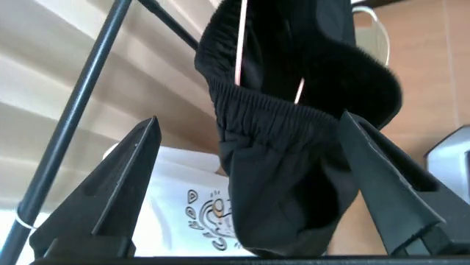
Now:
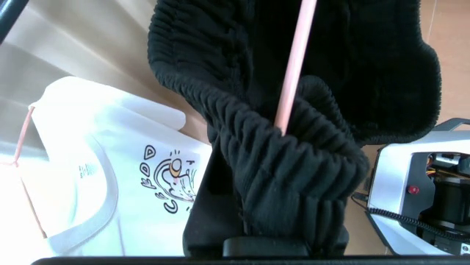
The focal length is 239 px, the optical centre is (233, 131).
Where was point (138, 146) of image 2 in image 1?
[181, 192]
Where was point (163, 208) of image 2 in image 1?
[212, 246]
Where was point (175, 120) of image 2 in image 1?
[210, 164]
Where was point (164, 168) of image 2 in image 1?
[207, 210]
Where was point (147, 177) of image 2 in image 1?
[194, 219]
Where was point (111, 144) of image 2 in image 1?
[158, 193]
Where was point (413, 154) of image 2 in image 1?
[467, 152]
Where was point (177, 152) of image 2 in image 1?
[217, 192]
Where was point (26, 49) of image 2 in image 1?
[87, 128]
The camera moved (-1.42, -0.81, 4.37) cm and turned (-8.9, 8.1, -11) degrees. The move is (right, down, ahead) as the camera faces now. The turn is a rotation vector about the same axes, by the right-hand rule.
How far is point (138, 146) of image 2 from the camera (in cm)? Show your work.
Same point in image 1: (181, 192)
Lens distortion: small
Without the rotation = (181, 192) rotated by (8.9, -8.1, 11) degrees = (139, 141)
Shift in y = 141 - 146 = -5 px, too small to triangulate
Estimated depth ≈ 50.4 cm
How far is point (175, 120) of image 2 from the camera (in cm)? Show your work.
Same point in image 1: (210, 164)
Lens distortion: small
Without the rotation = (210, 164) rotated by (8.9, -8.1, 11) degrees = (173, 119)
Shift in x = 173 - 175 = -2 px, too small to triangulate
Estimated depth ≈ 65.5 cm
